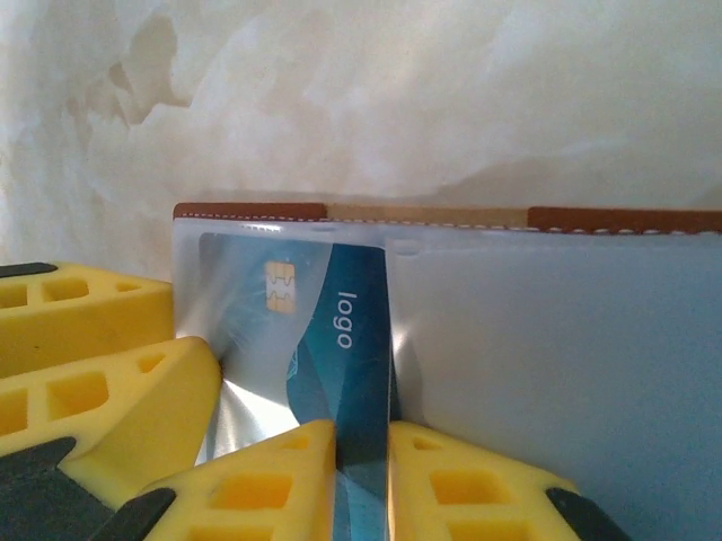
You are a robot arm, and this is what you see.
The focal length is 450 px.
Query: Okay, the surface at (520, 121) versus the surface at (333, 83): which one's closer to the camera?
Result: surface at (520, 121)
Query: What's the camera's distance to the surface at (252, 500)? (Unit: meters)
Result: 0.072
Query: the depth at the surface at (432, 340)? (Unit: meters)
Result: 0.080
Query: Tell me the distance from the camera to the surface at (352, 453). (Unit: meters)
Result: 0.093
